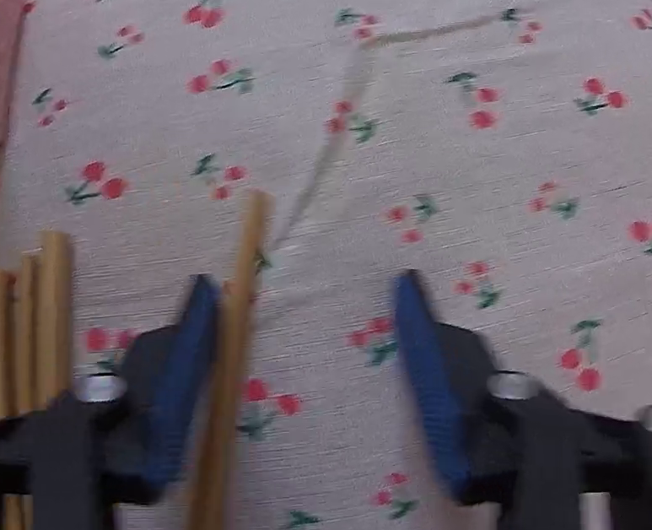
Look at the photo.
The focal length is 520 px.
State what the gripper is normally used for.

Grasping and holding objects.

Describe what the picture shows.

A gripper with blue-padded fingers is over a pale fabric with a small fruit print, with several thin wooden sticks on the left side.

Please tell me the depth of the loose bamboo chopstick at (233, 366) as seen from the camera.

123 mm

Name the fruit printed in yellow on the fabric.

The printed fruits are red, not yellow.

